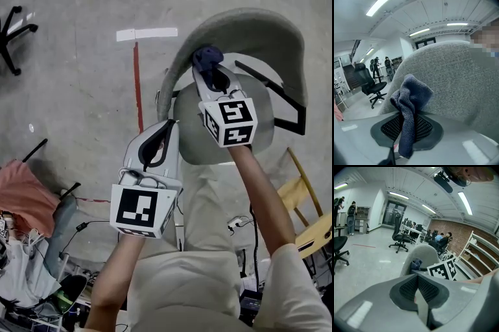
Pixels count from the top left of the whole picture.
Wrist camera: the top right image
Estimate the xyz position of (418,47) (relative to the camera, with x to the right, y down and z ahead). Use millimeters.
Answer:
(206, -3179, 4485)

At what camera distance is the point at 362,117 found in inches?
28.27

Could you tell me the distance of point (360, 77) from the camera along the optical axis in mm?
911

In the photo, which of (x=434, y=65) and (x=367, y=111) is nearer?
(x=434, y=65)

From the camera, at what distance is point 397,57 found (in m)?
2.79

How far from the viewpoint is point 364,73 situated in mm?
1054

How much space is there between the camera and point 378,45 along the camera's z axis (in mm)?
2917

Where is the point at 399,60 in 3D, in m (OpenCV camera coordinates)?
(-0.943, -1.267, 2.838)

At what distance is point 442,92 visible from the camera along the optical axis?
0.12m

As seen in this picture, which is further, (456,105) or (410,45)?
(410,45)

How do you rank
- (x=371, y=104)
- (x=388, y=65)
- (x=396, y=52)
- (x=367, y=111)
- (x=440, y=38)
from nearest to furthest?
(x=367, y=111) < (x=371, y=104) < (x=388, y=65) < (x=396, y=52) < (x=440, y=38)

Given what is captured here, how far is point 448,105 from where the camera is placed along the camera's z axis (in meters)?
0.12

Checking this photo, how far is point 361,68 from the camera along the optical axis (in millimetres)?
979

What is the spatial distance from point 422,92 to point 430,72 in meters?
0.05

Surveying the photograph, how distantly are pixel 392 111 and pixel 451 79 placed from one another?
0.467ft

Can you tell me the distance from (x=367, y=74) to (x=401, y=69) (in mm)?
1658

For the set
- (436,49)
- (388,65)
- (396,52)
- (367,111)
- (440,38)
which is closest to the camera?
(436,49)

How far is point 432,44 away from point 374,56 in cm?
520.7

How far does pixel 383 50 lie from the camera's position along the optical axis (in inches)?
117.03

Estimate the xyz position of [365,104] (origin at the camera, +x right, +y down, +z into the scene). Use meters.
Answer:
(-1.503, 0.669, 1.113)

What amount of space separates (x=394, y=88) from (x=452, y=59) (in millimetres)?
135

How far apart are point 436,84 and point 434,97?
0.097 ft

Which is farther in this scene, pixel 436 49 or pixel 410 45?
pixel 410 45
